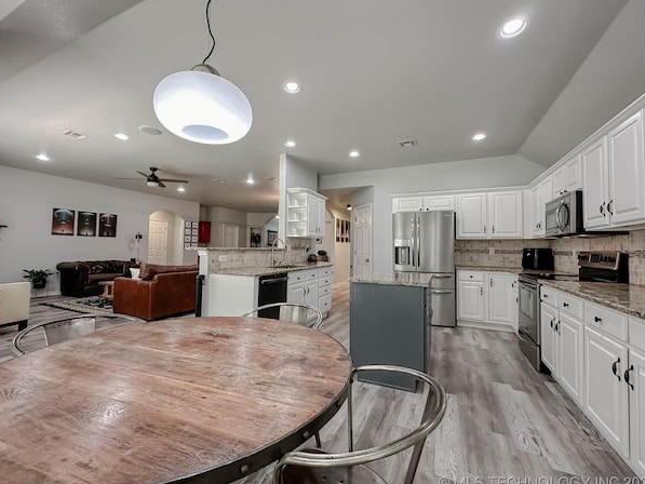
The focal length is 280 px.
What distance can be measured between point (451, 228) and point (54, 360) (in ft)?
15.2

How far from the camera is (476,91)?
2869 mm

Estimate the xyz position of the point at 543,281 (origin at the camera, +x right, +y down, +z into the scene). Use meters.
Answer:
(2.09, 0.37, 2.72)

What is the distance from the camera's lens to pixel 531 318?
119 inches

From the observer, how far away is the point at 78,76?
2.61 m

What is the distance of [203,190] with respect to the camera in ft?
26.5

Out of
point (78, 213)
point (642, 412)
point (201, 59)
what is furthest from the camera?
point (78, 213)

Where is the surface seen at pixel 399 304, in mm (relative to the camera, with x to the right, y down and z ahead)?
(681, 554, 2535)

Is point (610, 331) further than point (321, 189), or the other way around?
point (321, 189)

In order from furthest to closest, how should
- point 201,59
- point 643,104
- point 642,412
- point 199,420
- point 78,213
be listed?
point 78,213 → point 201,59 → point 643,104 → point 642,412 → point 199,420

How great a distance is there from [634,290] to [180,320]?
10.5 ft

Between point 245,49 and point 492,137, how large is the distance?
3560mm

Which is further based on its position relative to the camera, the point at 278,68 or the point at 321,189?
the point at 321,189

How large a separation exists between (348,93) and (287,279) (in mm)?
2380

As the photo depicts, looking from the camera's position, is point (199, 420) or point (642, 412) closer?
point (199, 420)

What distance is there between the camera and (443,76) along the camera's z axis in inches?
103

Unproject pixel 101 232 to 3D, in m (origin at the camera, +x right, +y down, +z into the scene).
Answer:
(-5.98, -0.25, 7.38)

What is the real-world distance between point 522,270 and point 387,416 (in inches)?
125

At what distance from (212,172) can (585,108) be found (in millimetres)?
6013

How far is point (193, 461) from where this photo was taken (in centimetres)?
58

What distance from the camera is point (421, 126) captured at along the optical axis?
372 centimetres

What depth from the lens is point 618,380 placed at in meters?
1.62

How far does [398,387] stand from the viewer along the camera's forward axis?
2506 millimetres
